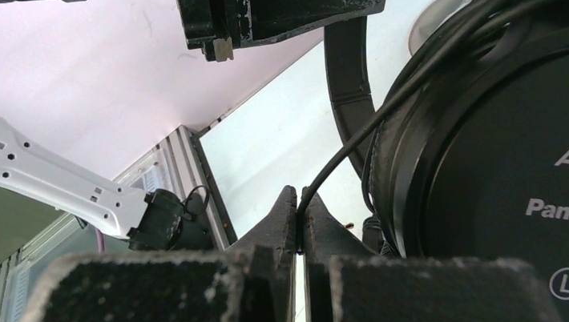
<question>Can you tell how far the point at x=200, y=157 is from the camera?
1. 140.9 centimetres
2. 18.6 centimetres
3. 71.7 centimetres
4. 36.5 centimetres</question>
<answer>3</answer>
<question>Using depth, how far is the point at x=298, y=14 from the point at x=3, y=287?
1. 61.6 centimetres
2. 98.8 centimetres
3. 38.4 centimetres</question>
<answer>2</answer>
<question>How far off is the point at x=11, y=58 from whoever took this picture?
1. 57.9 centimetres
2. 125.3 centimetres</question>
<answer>1</answer>
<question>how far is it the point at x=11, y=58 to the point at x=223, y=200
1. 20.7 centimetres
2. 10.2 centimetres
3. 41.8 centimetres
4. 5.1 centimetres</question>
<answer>3</answer>
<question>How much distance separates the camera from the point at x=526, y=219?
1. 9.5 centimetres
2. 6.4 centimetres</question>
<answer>1</answer>
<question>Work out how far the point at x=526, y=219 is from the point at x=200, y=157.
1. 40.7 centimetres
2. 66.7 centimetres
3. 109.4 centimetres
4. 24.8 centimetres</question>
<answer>2</answer>
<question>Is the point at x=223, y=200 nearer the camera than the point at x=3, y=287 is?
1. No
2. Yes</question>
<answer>2</answer>
